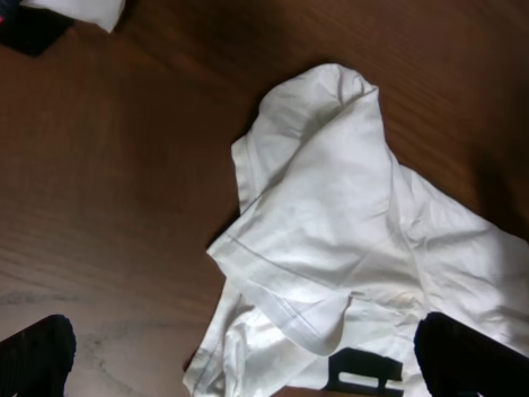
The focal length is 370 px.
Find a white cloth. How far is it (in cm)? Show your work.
Location: (352, 252)
Edge pixels: (360, 76), (369, 351)
Apparent size = √((369 - 360)² + (351 - 76)²) = 275 px
Actual size ≈ 24.7 cm
Distance from the camera = focal length × actual size / apparent size = 370 × 24.7 / 275 = 33.2 cm
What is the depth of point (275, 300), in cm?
29.0
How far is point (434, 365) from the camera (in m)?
0.09
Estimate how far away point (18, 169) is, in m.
0.25
